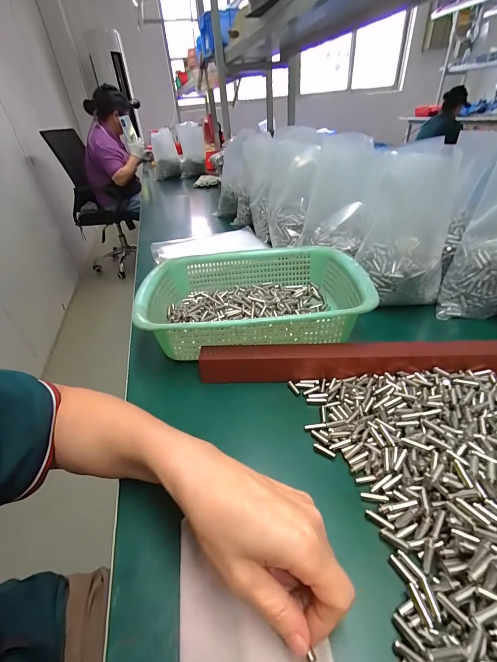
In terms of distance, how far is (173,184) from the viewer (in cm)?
158.3

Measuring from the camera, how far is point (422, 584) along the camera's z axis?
197 millimetres

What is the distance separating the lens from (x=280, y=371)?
354 millimetres

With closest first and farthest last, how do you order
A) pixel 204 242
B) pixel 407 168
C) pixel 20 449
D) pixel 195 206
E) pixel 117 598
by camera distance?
1. pixel 117 598
2. pixel 20 449
3. pixel 407 168
4. pixel 204 242
5. pixel 195 206

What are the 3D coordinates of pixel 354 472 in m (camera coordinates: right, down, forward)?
(0.092, 0.124, 0.264)

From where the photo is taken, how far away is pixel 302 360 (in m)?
0.345

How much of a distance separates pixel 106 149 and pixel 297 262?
2029 millimetres

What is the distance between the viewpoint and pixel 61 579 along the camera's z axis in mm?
366

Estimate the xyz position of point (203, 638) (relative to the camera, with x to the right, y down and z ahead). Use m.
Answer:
(-0.027, 0.187, 0.184)

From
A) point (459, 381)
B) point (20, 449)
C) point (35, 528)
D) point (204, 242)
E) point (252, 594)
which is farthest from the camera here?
point (204, 242)

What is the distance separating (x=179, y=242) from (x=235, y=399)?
45.4cm

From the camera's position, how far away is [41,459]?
26.0 centimetres

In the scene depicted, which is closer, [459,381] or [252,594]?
[252,594]

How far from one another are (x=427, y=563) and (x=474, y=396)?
0.527 feet

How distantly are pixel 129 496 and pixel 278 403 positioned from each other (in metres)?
0.173

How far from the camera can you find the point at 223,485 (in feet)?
0.595

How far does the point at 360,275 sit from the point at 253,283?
0.620 feet

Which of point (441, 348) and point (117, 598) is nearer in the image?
point (117, 598)

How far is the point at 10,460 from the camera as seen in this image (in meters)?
0.223

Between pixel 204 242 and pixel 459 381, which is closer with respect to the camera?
pixel 459 381

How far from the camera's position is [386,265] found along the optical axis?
0.442 meters

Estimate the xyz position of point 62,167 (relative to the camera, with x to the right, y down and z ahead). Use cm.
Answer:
(-113.6, -99.7, 184.0)

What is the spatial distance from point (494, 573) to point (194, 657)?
183 millimetres
